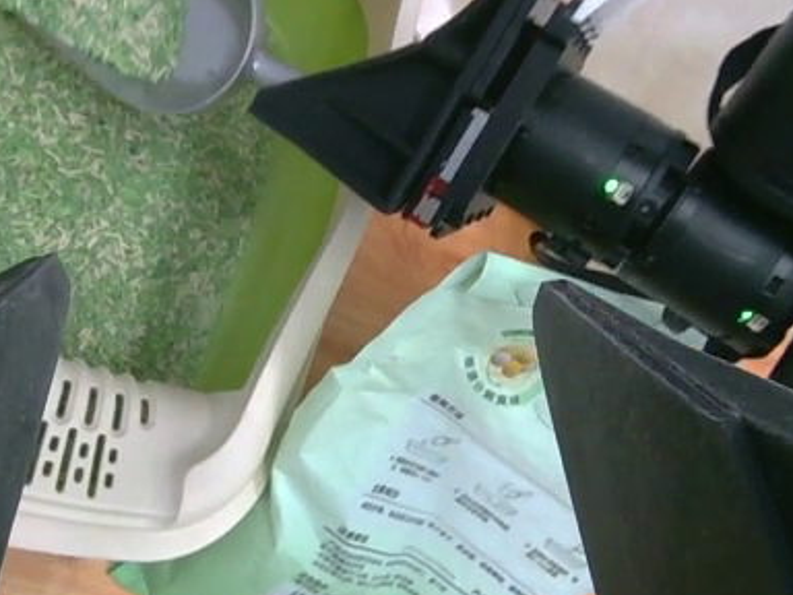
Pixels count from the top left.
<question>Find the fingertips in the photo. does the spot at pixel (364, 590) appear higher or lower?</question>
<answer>lower</answer>
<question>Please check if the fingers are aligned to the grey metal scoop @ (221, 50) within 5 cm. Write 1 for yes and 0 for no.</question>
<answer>0</answer>
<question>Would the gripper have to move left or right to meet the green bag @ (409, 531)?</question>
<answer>right</answer>
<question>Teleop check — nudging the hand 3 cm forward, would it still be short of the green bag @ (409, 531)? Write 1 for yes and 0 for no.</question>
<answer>1</answer>
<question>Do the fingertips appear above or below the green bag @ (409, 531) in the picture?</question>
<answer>above</answer>
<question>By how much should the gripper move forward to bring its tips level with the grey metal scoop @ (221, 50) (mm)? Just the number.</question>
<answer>193</answer>
